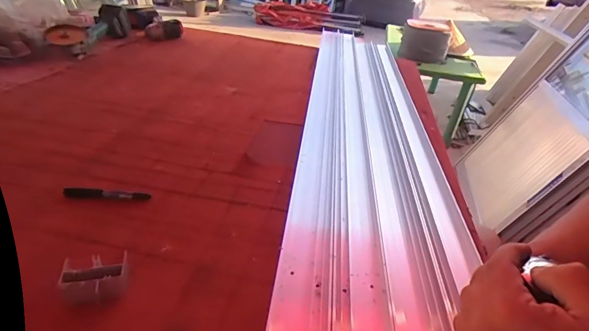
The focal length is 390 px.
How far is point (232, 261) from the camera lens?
53.9 centimetres

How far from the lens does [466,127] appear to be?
2.713 meters

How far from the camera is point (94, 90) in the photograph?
101.2 cm

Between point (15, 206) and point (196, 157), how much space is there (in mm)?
299

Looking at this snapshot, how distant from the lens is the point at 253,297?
0.494m

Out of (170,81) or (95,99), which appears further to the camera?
(170,81)

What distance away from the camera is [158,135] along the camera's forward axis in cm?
80.2

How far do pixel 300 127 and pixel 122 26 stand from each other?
868mm

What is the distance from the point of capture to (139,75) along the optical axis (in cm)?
111.7

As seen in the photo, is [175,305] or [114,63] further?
[114,63]

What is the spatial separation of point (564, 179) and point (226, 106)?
49.88 inches

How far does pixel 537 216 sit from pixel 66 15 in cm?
188.0

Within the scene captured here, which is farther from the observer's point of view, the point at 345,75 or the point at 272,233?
the point at 345,75

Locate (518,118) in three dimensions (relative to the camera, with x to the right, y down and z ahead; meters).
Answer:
(1.130, -0.238, 1.968)

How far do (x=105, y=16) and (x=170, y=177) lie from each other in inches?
36.15

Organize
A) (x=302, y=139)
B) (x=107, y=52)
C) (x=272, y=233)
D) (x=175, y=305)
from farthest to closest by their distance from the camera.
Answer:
(x=107, y=52), (x=302, y=139), (x=272, y=233), (x=175, y=305)

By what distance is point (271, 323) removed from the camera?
44.4 centimetres

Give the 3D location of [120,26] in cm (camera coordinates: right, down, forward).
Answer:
(-61.2, -48.8, 137.0)

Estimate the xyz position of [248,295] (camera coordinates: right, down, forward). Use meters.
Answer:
(-0.058, 0.165, 0.495)

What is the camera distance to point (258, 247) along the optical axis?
568mm

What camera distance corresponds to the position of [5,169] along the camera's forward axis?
0.665 m

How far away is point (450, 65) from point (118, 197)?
91.79 inches

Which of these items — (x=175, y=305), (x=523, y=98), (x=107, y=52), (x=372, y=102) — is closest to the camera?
(x=175, y=305)
